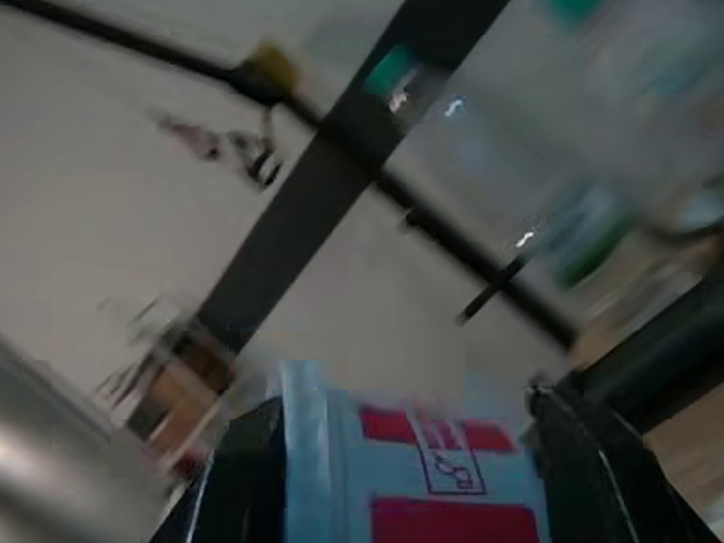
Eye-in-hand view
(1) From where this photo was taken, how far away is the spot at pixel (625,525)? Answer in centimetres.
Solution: About 7.3 cm.
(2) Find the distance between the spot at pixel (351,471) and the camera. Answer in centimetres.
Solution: Around 9.0 cm.
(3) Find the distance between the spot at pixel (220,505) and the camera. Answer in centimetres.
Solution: The depth is 7.7 cm.
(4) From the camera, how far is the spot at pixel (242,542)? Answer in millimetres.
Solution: It's about 73 mm away.
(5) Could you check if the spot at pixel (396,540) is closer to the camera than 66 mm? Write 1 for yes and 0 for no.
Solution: 0
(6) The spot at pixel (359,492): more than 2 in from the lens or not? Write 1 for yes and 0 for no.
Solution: 1
